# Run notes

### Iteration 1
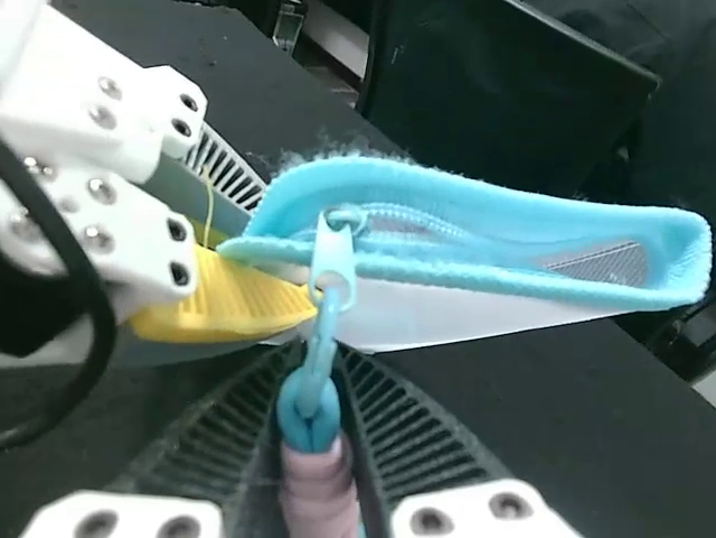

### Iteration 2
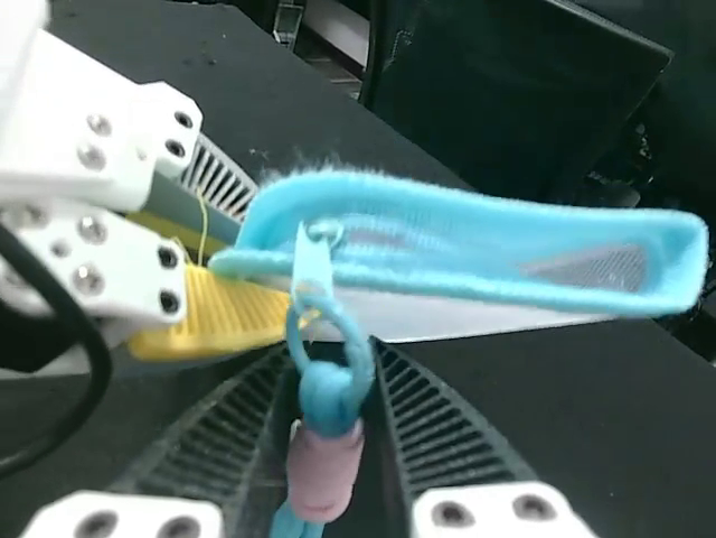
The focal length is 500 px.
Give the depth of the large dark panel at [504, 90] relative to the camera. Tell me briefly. 0.707 m from the camera.
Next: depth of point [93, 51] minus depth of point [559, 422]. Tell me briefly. Looks like 0.149 m.
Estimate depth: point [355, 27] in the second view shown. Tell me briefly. It's roughly 2.398 m from the lens.
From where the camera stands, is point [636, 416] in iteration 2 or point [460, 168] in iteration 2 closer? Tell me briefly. Point [636, 416] in iteration 2 is in front.
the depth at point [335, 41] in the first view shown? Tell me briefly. 2.458 m, roughly.
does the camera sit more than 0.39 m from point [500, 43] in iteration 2 Yes.
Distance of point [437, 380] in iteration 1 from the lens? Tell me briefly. Estimated at 0.310 m.
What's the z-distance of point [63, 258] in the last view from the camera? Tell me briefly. It's roughly 0.100 m from the lens.
